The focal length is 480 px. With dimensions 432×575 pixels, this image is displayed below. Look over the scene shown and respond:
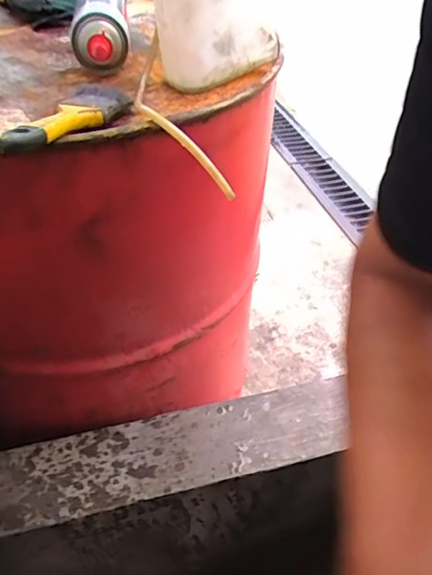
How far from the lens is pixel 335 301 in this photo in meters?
1.573

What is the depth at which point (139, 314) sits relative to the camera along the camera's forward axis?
22.56 inches

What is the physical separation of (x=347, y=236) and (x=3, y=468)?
1551 millimetres

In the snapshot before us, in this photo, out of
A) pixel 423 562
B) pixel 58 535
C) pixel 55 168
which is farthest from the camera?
pixel 58 535

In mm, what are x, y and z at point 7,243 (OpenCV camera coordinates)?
(-198, -41, 460)

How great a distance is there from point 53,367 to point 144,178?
267mm

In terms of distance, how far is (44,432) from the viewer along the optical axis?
2.212ft

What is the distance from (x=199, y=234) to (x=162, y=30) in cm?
20.7

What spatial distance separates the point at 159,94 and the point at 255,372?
3.088 feet

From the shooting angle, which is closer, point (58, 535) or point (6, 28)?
point (58, 535)

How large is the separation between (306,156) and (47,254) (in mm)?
2096

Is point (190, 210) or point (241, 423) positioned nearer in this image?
point (190, 210)

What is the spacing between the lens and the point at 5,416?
673 mm

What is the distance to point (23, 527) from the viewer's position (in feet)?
1.833

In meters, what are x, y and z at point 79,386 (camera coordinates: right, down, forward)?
(-0.178, 0.129, 0.616)

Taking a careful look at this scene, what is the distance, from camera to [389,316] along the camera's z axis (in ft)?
1.091

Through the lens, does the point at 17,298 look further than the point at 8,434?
No

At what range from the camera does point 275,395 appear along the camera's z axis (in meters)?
0.698

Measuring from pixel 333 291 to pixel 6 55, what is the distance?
3.990ft

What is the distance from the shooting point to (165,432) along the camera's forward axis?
0.654m

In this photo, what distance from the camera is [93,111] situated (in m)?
0.430

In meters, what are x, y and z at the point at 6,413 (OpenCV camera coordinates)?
(-0.299, 0.180, 0.669)

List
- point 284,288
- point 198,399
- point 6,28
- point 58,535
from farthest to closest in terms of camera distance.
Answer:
point 284,288 > point 198,399 > point 6,28 > point 58,535
